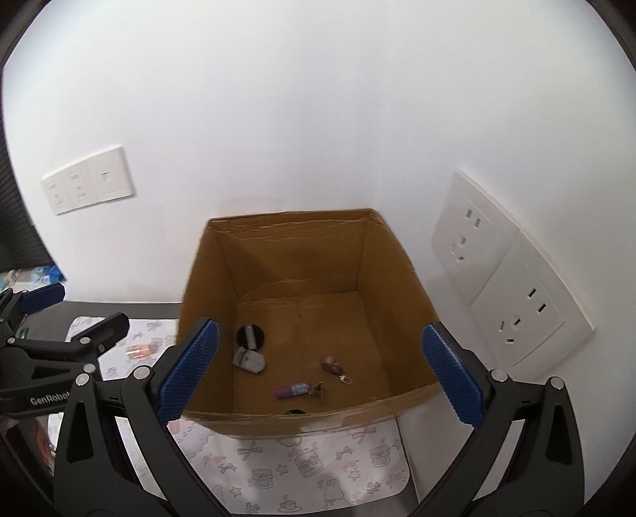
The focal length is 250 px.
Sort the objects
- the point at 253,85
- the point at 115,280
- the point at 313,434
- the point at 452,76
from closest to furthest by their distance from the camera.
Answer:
the point at 452,76 → the point at 253,85 → the point at 313,434 → the point at 115,280

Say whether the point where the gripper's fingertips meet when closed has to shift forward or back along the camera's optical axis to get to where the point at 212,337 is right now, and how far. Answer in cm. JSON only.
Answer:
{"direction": "back", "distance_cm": 2.7}

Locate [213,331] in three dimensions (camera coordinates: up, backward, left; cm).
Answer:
(-3.8, -10.4, 5.0)

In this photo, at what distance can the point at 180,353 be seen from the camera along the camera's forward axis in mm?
75

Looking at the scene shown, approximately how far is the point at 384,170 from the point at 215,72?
10.75 inches

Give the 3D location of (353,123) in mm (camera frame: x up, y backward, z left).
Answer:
(174, -300, -47)

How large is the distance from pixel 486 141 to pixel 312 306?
42.3 centimetres

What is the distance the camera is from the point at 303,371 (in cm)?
38.3

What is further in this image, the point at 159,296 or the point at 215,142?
the point at 159,296

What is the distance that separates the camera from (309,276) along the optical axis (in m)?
0.477

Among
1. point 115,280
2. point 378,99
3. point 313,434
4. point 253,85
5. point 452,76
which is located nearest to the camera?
point 452,76

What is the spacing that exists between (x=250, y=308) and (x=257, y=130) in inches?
13.35

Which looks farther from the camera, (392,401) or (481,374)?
(392,401)

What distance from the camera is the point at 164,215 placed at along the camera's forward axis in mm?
345

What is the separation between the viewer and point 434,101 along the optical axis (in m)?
0.191

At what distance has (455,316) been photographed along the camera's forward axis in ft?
0.666

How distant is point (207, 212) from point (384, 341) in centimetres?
35.8

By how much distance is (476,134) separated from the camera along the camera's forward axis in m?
0.151

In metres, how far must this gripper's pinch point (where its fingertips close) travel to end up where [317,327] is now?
0.340

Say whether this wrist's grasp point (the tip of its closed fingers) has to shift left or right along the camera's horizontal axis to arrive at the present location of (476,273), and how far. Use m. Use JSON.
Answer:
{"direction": "right", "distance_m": 0.124}

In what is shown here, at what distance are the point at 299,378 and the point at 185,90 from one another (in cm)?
46.5

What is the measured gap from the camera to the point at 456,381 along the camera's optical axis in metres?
0.071

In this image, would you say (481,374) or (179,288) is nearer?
(481,374)

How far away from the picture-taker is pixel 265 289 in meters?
0.483

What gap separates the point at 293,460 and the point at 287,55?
563 mm

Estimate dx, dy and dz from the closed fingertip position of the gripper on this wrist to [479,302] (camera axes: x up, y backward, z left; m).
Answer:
(-0.004, -0.033, -0.126)

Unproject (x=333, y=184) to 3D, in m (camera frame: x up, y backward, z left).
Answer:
(0.101, -0.361, -0.021)
